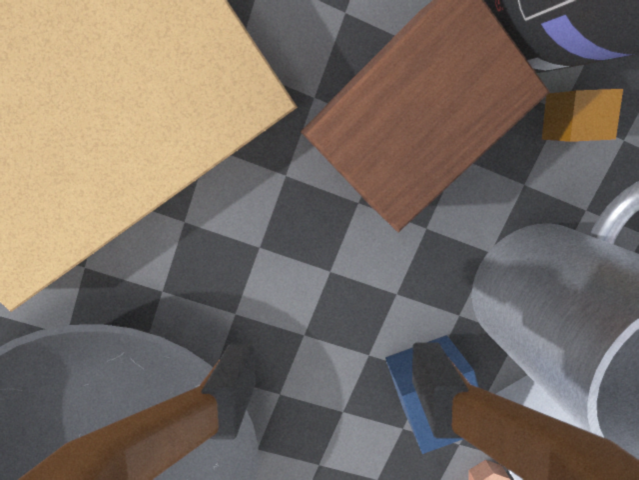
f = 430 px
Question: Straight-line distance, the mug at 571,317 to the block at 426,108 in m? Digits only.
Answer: 0.087

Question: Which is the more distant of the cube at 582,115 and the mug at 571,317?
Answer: cube

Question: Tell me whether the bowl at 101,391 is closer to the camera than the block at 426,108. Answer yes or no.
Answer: no

